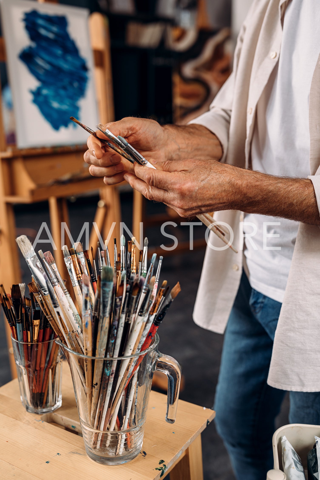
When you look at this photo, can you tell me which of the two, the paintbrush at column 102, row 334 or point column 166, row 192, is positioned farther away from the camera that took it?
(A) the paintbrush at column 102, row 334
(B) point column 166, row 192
(B)
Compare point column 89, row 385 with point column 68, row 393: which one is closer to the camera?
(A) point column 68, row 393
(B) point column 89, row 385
(B)
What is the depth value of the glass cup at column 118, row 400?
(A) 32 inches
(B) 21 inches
(A)
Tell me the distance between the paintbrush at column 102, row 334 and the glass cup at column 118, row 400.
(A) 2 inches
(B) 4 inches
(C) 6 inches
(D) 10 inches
(B)
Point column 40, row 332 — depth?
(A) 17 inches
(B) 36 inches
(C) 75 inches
(B)
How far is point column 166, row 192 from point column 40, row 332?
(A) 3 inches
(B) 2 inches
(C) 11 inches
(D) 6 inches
(C)
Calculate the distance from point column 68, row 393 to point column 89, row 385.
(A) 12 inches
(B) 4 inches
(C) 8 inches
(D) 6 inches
(C)
